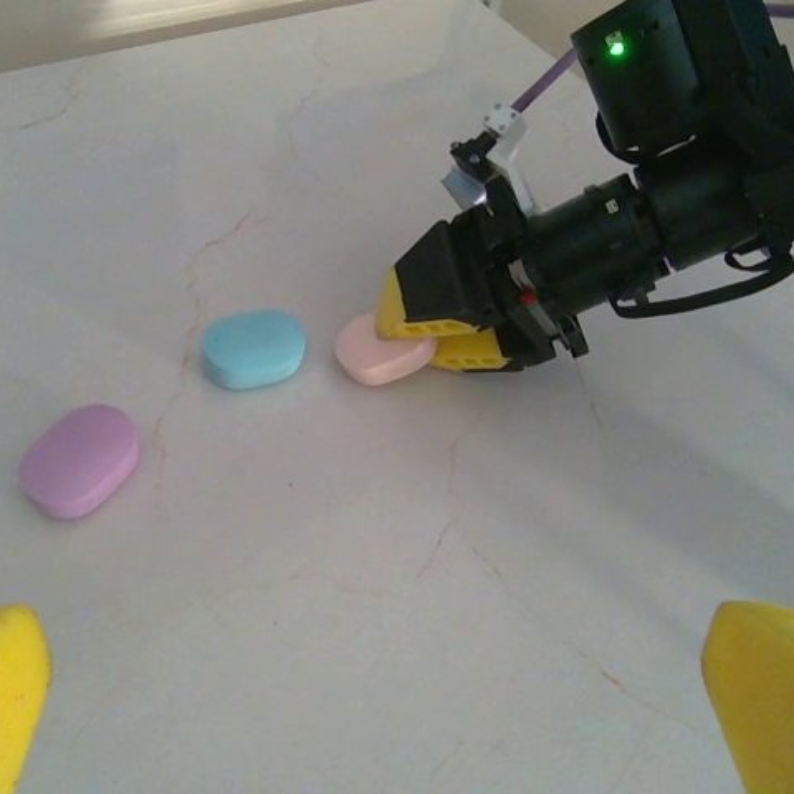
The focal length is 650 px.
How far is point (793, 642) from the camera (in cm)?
7.8
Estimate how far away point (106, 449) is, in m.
0.32
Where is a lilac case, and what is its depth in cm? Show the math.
Position in the image: (86, 454)
Edge pixels: (36, 504), (125, 416)
Size in the image = sqrt((125 - 36)^2 + (504 - 416)^2) = 125 px
Real size ≈ 5.8 cm
Distance from the camera = focal length * real size / size in the image = 650 * 5.8 / 125 = 30.2 cm
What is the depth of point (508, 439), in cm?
39.6
